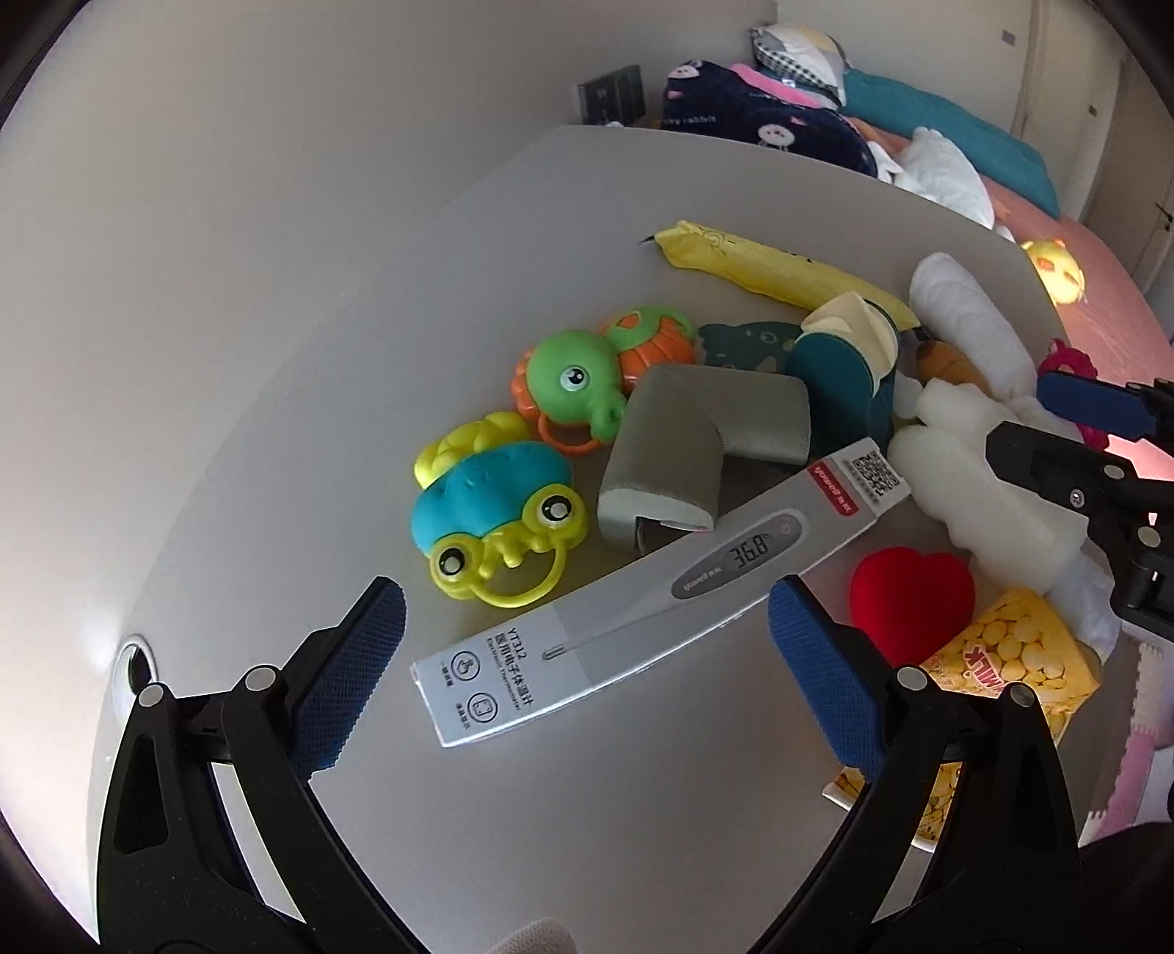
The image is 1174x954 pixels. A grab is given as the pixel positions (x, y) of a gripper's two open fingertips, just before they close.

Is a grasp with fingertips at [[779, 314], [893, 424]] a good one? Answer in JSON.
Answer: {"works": true}

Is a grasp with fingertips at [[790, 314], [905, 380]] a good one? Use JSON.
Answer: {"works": true}

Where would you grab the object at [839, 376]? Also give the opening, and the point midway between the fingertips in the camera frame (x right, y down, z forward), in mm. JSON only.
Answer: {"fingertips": [[798, 305], [897, 423]], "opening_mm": 61, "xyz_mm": [94, -40, 144]}

